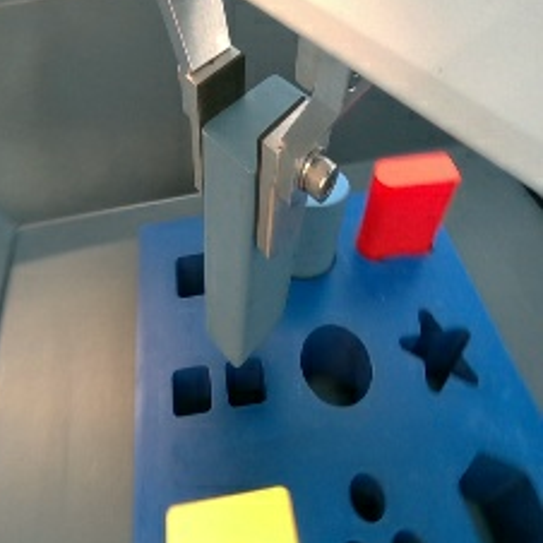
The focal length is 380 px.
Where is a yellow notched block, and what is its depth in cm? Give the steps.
Position in the image: (248, 534)
Edge pixels: (166, 534), (296, 534)
Apparent span = 296 − 166 = 130 px
Actual span ≈ 4.9 cm
Depth = focal length × actual span ÷ apparent span = 380 × 4.9 ÷ 130 = 14.3 cm
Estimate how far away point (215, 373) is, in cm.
22.7
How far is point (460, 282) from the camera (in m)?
0.26
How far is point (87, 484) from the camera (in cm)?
24.6
